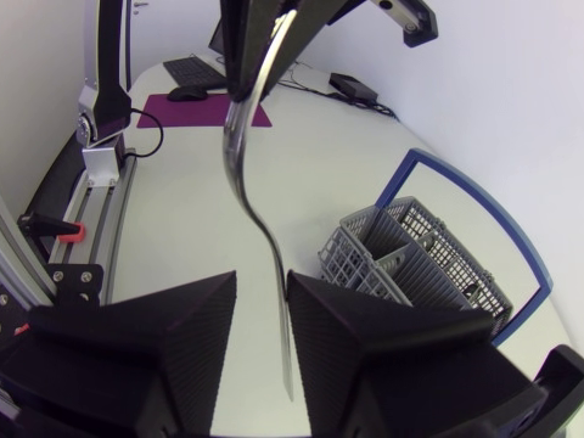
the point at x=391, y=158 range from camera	71.6 cm
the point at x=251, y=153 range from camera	58.4 cm
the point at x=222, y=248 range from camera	38.4 cm
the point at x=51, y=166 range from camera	133.4 cm
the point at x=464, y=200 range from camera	65.7 cm
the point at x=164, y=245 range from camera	36.3 cm
